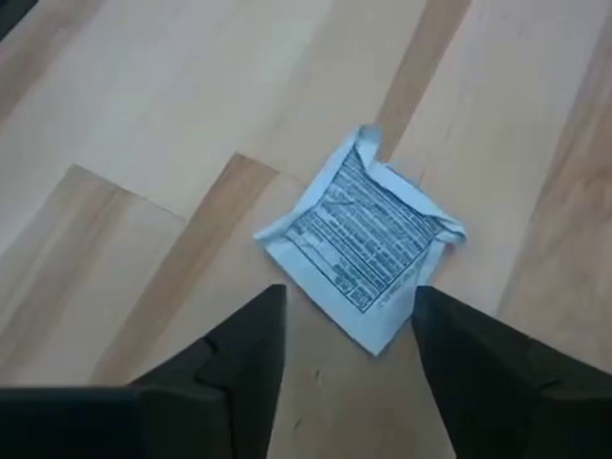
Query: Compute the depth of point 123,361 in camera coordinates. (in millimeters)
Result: 96 mm.
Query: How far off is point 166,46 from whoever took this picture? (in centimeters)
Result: 12.3 cm.
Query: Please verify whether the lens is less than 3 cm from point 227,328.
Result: Nope.
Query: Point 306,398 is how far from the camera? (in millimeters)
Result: 92 mm.
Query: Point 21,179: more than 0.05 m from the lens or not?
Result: Yep.
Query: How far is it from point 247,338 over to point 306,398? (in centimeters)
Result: 2.7 cm.
